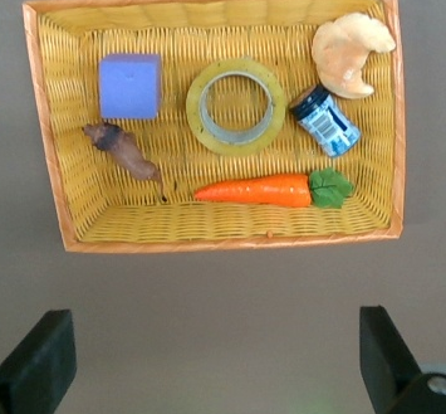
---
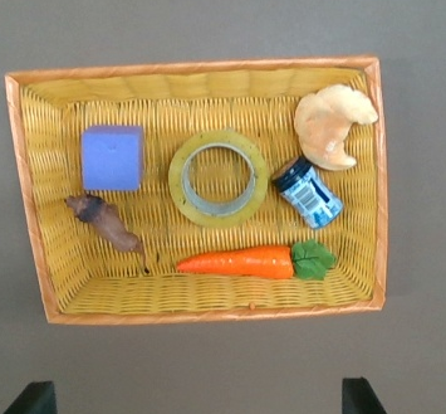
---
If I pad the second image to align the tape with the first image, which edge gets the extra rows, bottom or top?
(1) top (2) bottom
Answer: (2) bottom
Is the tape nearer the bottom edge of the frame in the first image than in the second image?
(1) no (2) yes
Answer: (1) no
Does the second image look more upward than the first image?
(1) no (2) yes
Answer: (2) yes
